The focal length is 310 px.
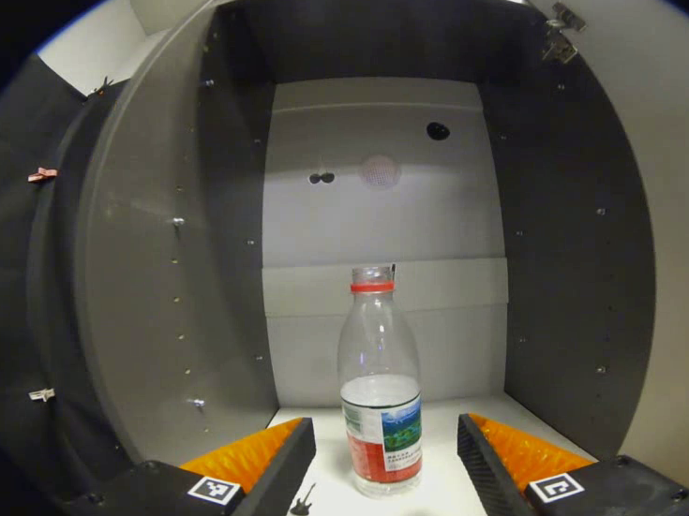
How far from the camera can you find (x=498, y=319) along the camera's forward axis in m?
0.394

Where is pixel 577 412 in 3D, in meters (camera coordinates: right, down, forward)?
(0.231, 0.176, 0.195)

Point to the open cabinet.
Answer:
(385, 509)

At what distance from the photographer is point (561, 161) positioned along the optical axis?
0.797ft

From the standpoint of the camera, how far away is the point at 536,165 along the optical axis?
294 millimetres

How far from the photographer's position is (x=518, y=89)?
29.5 centimetres

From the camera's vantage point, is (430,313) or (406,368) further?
(430,313)

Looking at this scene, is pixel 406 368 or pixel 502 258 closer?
pixel 406 368

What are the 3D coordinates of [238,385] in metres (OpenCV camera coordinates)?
(-0.122, 0.156, 0.291)

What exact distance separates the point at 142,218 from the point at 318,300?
0.912 feet

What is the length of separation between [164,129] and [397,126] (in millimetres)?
363

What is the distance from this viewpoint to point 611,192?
0.561ft

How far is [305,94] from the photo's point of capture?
458 millimetres

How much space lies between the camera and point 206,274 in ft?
0.865

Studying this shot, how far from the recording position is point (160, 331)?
182 millimetres

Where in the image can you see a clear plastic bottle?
[381, 388]

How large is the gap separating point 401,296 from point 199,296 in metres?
0.262

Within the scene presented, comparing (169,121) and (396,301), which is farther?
(396,301)

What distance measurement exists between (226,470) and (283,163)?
17.61 inches
